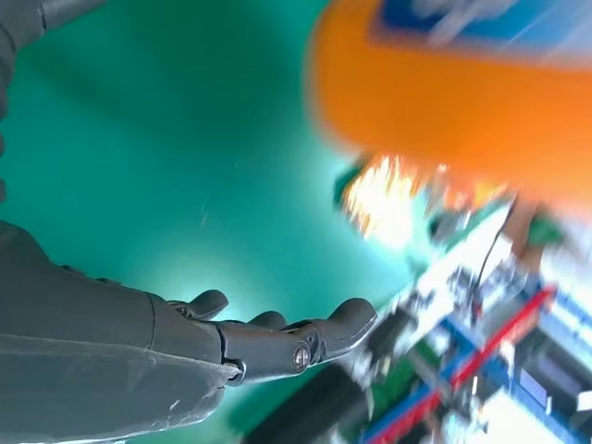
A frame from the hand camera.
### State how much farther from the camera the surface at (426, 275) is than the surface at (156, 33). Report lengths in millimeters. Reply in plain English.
From the camera, the surface at (426, 275) is more distant than the surface at (156, 33) by 610 mm.

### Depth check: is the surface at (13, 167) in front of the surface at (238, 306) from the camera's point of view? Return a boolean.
true

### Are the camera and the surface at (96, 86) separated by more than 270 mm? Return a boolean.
false

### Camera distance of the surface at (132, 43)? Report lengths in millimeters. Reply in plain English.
In this image, the depth of the surface at (132, 43) is roughly 204 mm.

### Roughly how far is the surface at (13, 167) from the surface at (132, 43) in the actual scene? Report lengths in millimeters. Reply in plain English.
Taking depth into account, the surface at (13, 167) and the surface at (132, 43) are 93 mm apart.

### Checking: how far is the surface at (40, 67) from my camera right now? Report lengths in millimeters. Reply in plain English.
Seen from the camera, the surface at (40, 67) lies at a depth of 186 mm.

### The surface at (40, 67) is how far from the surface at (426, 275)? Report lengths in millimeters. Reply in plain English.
As the crow flies, the surface at (426, 275) to the surface at (40, 67) is 764 mm.

